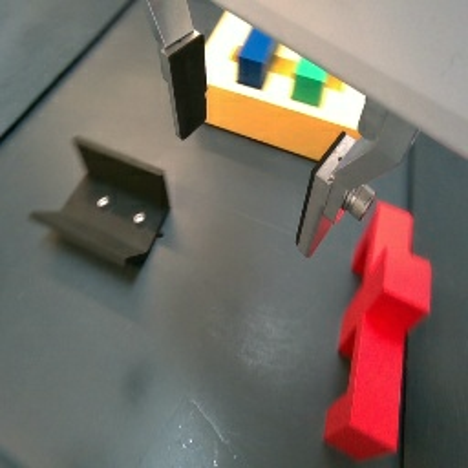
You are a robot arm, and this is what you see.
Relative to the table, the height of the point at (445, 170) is four centimetres.
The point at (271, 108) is five centimetres above the table.
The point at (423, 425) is two centimetres above the table.
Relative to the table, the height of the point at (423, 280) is ten centimetres.
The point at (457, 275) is four centimetres above the table.
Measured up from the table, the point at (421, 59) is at twenty-five centimetres.
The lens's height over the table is twenty-eight centimetres.
